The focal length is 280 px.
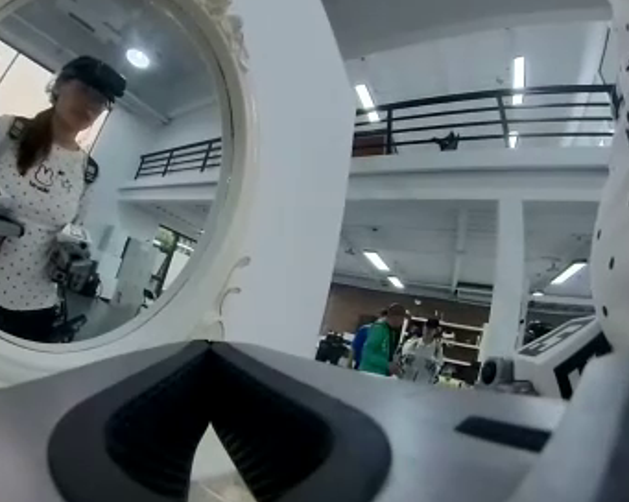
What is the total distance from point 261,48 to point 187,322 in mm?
588

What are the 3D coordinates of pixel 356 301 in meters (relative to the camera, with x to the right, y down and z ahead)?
(1.024, 1.205, 7.003)

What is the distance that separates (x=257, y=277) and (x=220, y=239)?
154mm

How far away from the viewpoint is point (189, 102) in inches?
15.62

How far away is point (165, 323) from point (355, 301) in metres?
6.83

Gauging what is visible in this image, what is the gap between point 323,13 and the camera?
0.92 meters

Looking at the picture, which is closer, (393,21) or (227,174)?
(227,174)

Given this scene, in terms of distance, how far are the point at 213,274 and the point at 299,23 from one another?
2.612 feet

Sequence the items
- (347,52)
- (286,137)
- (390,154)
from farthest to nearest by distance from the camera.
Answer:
(347,52) > (390,154) > (286,137)

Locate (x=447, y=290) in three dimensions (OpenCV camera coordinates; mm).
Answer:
(3136, 955, 6839)

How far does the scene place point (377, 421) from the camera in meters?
0.06

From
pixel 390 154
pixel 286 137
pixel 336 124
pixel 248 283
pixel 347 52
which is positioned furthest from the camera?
pixel 347 52

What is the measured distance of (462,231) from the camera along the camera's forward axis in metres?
3.96

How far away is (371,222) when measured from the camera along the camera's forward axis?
168.39 inches

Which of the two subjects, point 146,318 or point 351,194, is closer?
point 146,318

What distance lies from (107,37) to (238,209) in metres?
0.36

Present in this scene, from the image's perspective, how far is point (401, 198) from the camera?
327.0 cm

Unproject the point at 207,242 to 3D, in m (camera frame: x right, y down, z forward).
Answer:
(-0.182, -0.012, 0.457)

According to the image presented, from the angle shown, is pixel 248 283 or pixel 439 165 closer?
pixel 248 283

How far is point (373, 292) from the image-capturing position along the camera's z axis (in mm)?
7017

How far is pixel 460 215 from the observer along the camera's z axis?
3.43 m

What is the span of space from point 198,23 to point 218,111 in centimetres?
17.0

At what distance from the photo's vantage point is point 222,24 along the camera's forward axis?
0.38m
